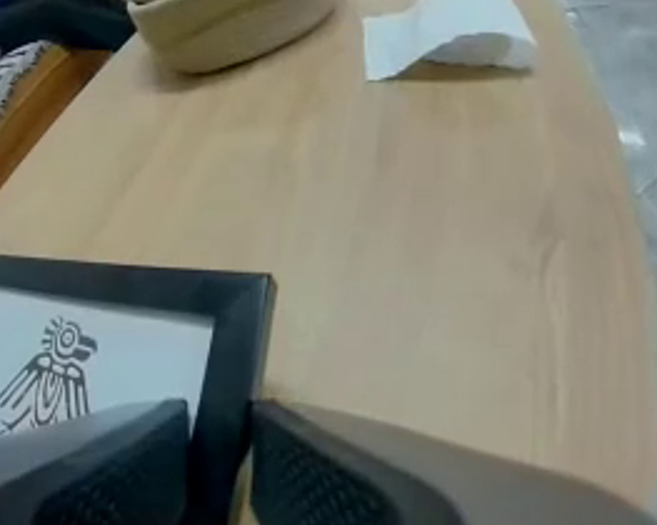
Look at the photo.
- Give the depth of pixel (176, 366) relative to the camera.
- 11.5 cm
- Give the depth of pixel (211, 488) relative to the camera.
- 10.5 cm
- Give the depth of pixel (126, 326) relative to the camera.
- 11.8 cm
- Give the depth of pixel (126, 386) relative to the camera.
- 11.3 cm
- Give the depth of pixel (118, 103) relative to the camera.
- 30.6 cm
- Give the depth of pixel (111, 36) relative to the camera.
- 80.0 cm
